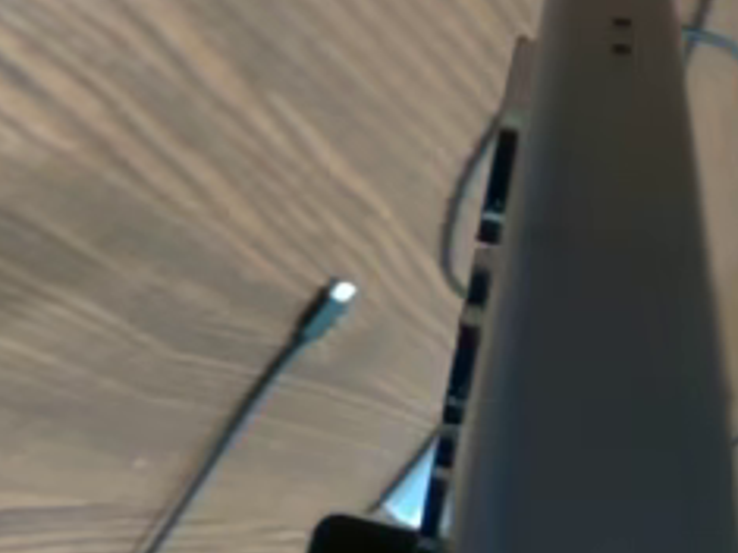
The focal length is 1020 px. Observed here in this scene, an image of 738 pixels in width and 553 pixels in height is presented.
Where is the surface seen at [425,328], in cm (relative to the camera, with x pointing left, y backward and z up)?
(-2.8, -51.9, -2.7)

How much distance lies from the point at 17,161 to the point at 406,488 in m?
0.421

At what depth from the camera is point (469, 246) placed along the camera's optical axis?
1.637ft

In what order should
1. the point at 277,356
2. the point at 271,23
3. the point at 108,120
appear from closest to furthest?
the point at 108,120 < the point at 271,23 < the point at 277,356

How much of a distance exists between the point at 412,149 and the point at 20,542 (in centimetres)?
21.2

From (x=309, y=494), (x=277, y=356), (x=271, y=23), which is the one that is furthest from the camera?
(x=309, y=494)

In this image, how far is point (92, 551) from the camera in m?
0.409

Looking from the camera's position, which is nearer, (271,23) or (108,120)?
(108,120)

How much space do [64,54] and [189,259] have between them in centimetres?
10.0

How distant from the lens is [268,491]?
1.644 feet

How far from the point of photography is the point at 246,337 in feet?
1.307

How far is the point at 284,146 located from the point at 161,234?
5.2 centimetres

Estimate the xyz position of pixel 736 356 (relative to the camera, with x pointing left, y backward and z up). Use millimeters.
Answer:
(-331, -932, -74)

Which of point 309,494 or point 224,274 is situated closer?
point 224,274

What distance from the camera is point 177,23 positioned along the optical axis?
279 mm

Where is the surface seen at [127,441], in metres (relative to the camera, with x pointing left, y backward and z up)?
(0.092, -0.381, -0.063)

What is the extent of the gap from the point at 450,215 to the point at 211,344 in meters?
0.136

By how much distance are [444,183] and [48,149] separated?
0.676 feet

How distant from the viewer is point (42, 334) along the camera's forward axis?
0.312 meters

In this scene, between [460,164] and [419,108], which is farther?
[460,164]

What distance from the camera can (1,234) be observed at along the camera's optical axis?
0.275 metres

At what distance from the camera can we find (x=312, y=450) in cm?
50.7

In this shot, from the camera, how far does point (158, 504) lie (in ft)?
1.402
